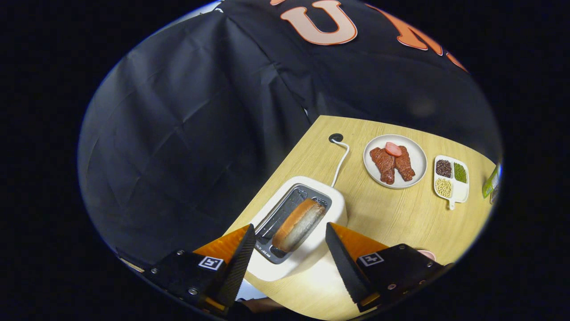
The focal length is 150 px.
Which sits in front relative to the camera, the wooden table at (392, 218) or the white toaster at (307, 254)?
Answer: white toaster
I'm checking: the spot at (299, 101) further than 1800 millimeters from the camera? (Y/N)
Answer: N.
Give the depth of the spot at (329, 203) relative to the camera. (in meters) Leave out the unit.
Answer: 0.203
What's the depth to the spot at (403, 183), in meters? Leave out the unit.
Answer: 0.294
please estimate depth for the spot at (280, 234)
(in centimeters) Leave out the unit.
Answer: 15.1
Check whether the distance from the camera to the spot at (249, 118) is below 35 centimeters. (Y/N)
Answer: N.
